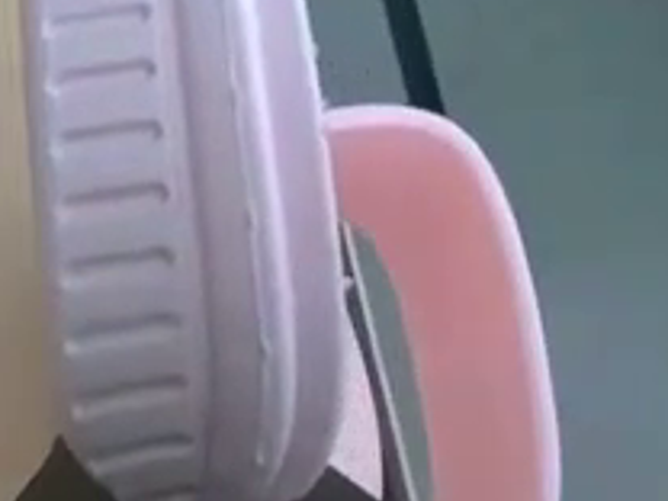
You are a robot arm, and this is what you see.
Tell me how far into the scene the spot at pixel (81, 107) sits, measured from the camera. Answer in centimeters.
I'd estimate 8.6 centimetres.
Tell me how far into the scene the spot at pixel (325, 277) sits, measured from the camera. Answer in centimeters.
I'd estimate 8.9 centimetres.
Tell me how far into the scene the spot at pixel (505, 65) sits, measured from the camera. Answer in centimeters.
I'd estimate 185.7 centimetres.
